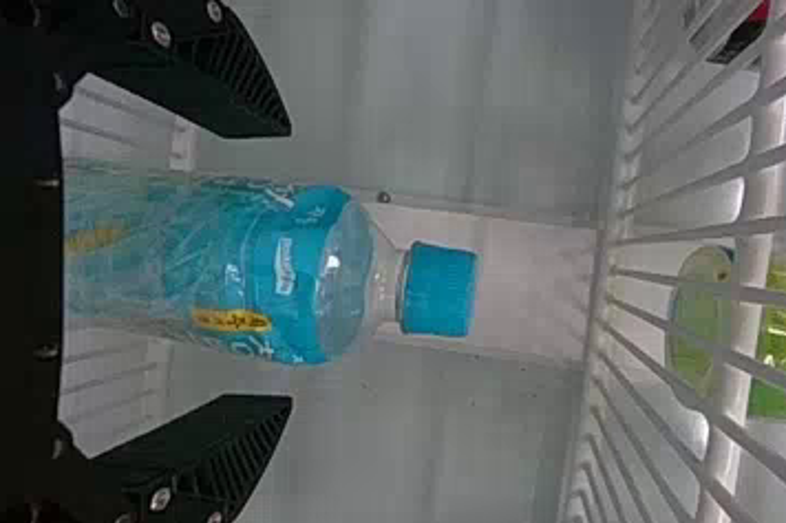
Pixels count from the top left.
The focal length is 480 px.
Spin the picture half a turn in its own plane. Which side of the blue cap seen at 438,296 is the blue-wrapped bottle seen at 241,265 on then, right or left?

right

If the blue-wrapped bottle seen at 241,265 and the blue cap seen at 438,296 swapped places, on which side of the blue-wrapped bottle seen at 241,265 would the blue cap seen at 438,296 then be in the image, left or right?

left

